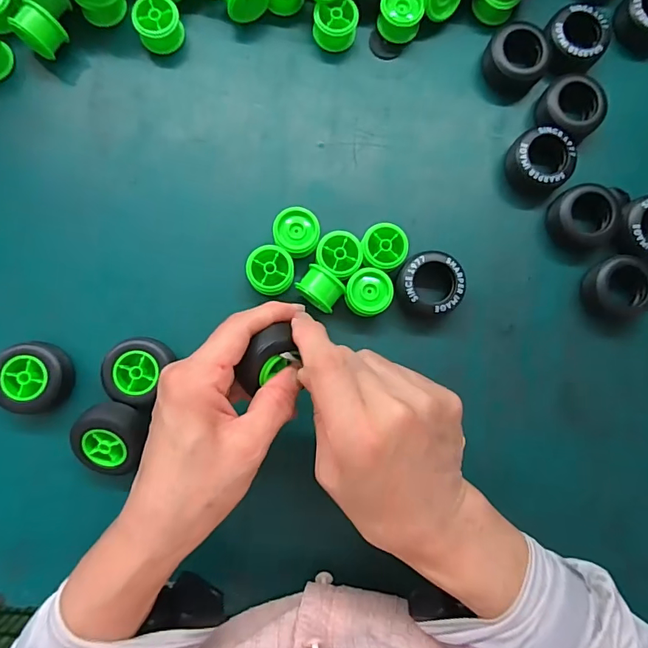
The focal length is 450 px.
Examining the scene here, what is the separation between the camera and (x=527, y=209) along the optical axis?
1.199 feet

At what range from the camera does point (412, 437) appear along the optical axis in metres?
0.222

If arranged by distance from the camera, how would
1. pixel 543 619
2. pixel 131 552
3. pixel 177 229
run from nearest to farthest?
1. pixel 131 552
2. pixel 543 619
3. pixel 177 229

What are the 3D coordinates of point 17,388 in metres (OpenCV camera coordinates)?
(-0.208, 0.044, 0.307)

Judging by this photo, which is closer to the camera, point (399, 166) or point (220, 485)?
point (220, 485)

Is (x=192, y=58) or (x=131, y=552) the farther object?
(x=192, y=58)

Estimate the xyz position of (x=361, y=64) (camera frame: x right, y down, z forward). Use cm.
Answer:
(3.0, -20.9, 36.4)

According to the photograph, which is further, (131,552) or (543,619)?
(543,619)

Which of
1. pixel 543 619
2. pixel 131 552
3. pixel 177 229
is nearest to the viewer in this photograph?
pixel 131 552

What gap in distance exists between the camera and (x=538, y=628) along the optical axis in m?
0.240

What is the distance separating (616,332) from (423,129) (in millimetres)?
221

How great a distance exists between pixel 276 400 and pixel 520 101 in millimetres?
318

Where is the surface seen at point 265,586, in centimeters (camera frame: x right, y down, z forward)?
(-4.4, 19.6, 33.8)

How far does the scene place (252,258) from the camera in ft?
1.067

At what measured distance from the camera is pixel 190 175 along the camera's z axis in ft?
1.147

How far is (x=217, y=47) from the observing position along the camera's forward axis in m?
0.359

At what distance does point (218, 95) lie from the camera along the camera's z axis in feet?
1.162

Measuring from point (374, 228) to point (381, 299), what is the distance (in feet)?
0.175

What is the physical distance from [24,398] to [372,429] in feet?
0.804

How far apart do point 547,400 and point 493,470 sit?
72 mm

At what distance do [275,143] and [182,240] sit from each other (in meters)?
0.105

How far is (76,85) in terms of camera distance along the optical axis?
0.351 metres

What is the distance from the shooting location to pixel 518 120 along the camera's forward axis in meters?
0.371
